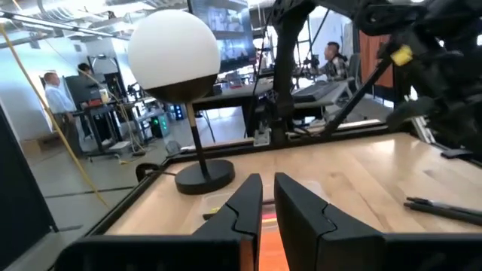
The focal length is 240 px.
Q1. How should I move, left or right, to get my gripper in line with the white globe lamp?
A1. Left.

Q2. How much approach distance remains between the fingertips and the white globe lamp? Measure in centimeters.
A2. Roughly 41.7 cm.

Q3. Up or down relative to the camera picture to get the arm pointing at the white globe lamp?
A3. Up.

